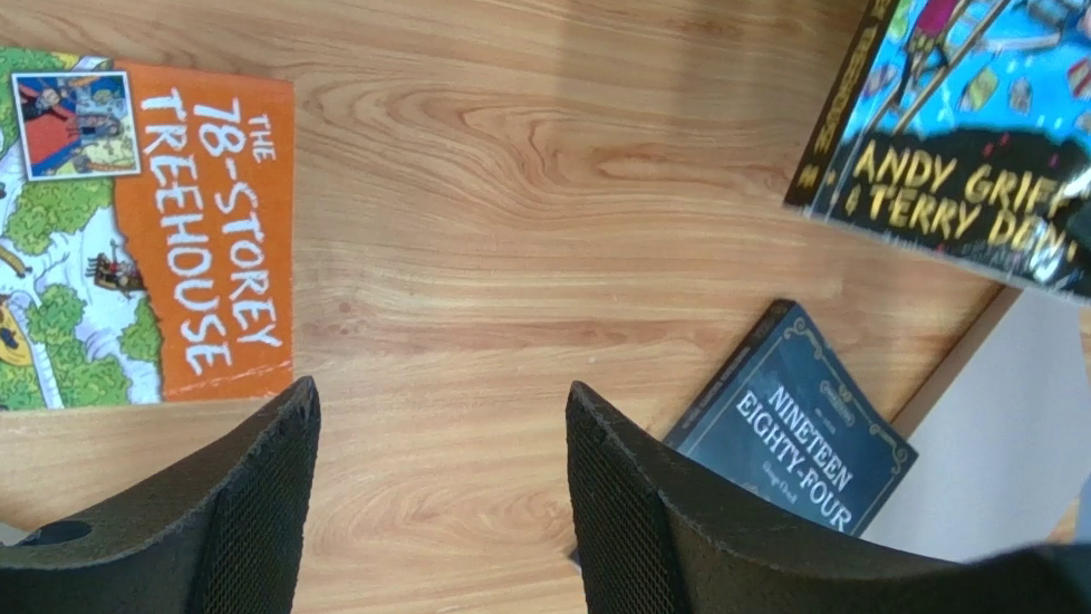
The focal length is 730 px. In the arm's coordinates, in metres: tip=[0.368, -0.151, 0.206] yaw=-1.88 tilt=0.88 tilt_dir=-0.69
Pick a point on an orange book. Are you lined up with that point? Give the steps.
Orange book: pixel (6, 209)
Where the gripper would land if it went straight down: (281, 320)
Gap right in the picture ≈ -0.098 m
Gap up in the picture ≈ 0.042 m
Picture right, in the arm's axes = (cos(yaw), sin(yaw)) = (cos(-1.88), sin(-1.88)) = (-0.304, -0.953)
Picture up, in the arm's axes = (-sin(yaw), cos(yaw)) = (0.953, -0.304)
Move = gap right × picture right + gap up × picture up = -0.098 × (-0.304, -0.953) + 0.042 × (0.953, -0.304) = (0.070, 0.081) m
Goal = tip + move = (0.368, -0.151) + (0.070, 0.081) = (0.438, -0.070) m
Distance to move = √(0.070² + 0.081²) = 0.107 m
Lined up (within 0.02 m)? 0.107 ≥ 0.02, so no
